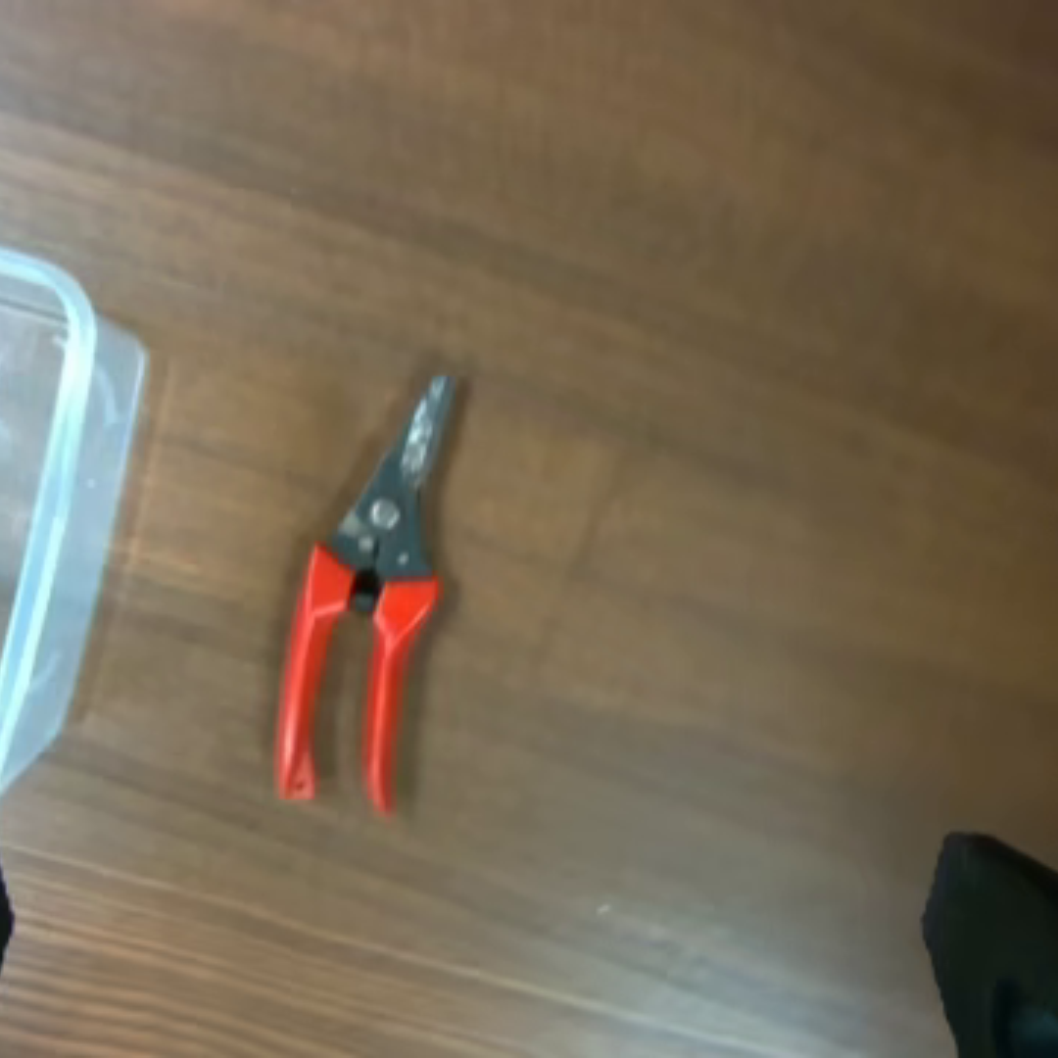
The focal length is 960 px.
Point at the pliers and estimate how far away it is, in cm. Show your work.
Pixel: (371, 574)
Opposite edges: (306, 574), (433, 602)
Apparent size = √((433 - 306)² + (602 - 574)²) = 130 px
Physical size ≈ 4.8 cm
Distance from the camera = focal length · physical size / apparent size = 960 · 4.8 / 130 = 35.4 cm
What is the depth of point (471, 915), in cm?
38.5
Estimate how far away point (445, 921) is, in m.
0.385
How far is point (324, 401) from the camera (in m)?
0.365
